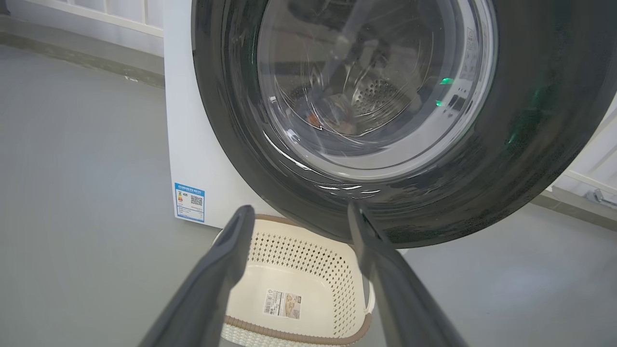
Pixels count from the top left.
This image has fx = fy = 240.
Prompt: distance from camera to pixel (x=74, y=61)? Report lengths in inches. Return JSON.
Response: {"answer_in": 35.2}

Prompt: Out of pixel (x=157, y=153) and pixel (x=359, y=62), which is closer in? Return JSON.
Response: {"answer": "pixel (x=359, y=62)"}

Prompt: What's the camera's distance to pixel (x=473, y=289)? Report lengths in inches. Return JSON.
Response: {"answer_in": 25.2}

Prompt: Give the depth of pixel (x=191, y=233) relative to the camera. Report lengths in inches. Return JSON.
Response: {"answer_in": 21.0}

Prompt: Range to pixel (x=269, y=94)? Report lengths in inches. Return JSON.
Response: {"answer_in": 14.7}

